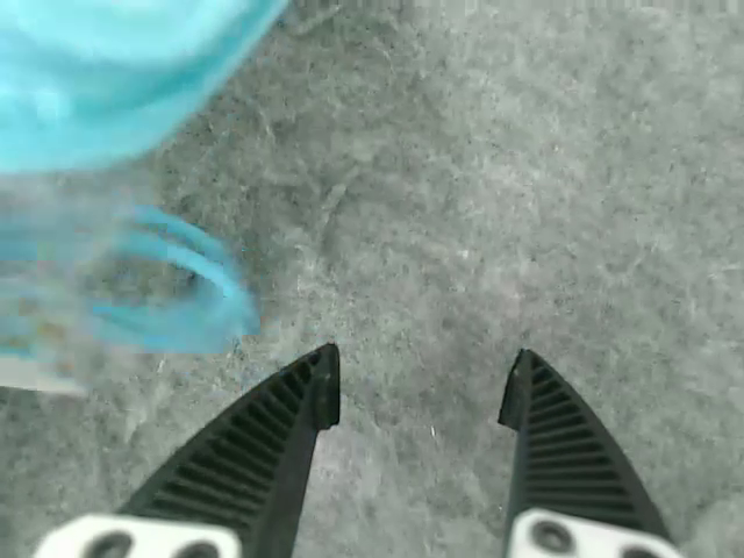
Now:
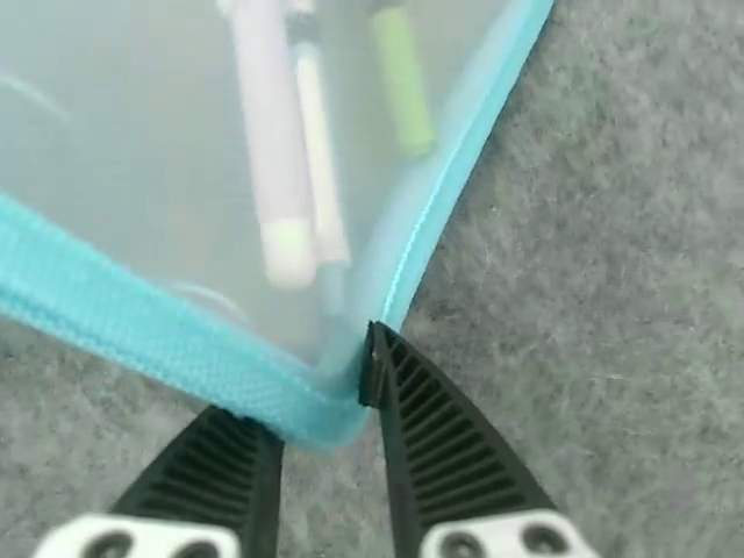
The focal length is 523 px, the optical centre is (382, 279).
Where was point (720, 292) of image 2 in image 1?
out of view
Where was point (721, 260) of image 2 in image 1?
out of view
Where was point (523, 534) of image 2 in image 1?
on the gripper
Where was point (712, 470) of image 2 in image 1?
out of view
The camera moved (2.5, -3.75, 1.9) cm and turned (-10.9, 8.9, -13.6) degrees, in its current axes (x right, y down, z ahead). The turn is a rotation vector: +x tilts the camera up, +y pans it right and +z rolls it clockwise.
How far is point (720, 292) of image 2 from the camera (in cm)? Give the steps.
In image 1: out of view, so can't triangulate
Depth ~ 20.3 cm
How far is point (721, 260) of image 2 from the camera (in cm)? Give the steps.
In image 1: out of view, so can't triangulate
Depth ~ 20.3 cm
